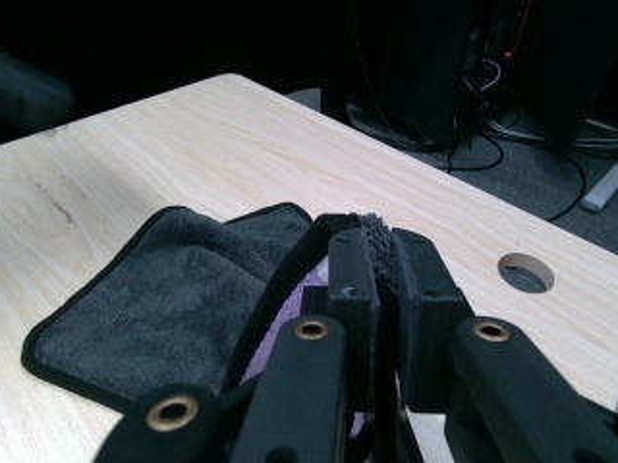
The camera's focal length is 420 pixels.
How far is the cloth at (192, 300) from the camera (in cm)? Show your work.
Real size: about 24.0 cm
Opposite edges: (90, 398), (294, 204)
Apparent size = sqrt((294 - 90)^2 + (398 - 204)^2) = 282 px
Distance = focal length * real size / apparent size = 420 * 24.0 / 282 = 35.7 cm
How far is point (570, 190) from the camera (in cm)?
171.2
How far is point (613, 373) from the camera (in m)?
0.308
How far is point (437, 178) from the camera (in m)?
0.487
